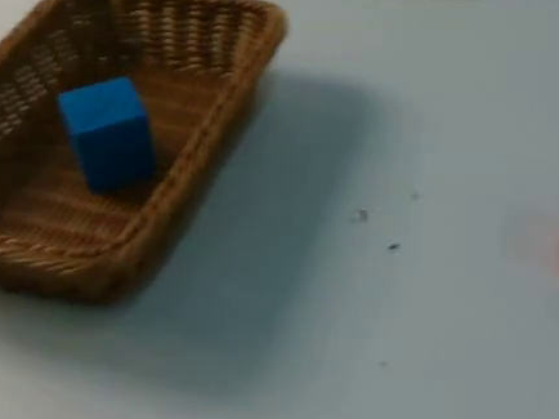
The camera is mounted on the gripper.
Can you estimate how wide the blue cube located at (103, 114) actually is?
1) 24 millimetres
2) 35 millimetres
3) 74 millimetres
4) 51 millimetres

4)

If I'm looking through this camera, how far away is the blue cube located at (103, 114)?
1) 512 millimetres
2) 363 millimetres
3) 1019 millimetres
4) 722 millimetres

1)

